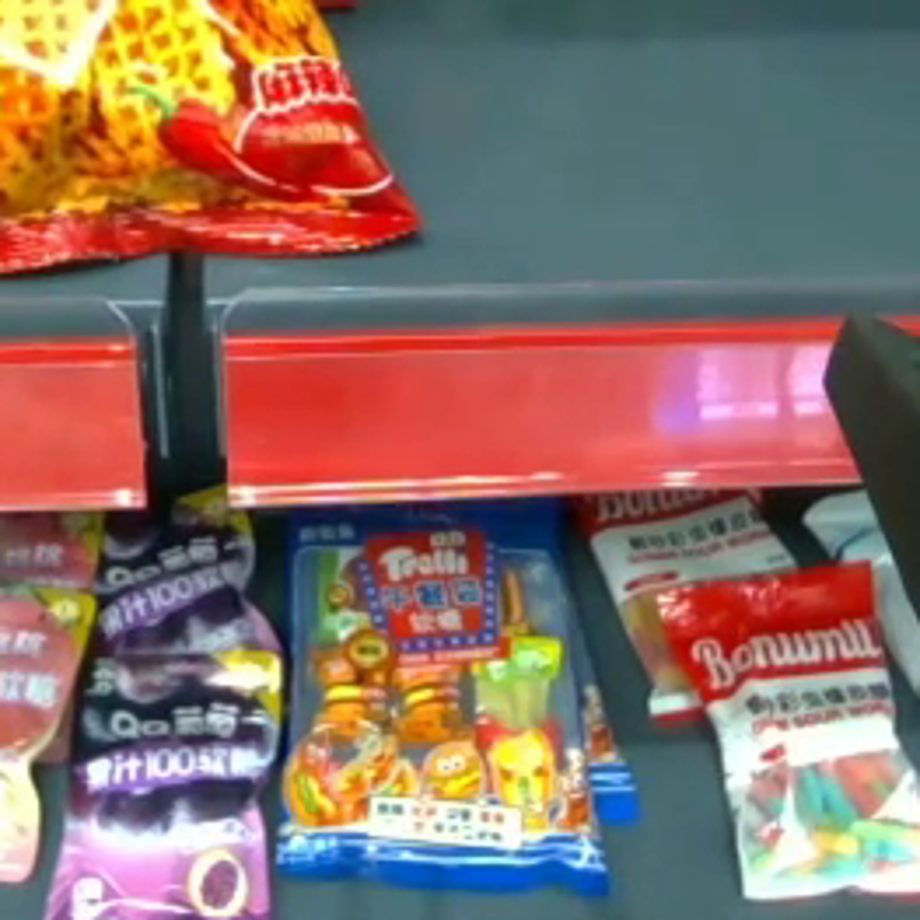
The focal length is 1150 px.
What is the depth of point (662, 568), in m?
0.686
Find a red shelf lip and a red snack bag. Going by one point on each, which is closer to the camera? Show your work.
Red shelf lip: at (533, 411), depth ~ 26.5 cm
Red snack bag: at (774, 634), depth ~ 65.2 cm
Comparison: 26.5 < 65.2
Closer to the camera: red shelf lip
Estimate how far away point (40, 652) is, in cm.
62.3
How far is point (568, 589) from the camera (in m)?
0.681
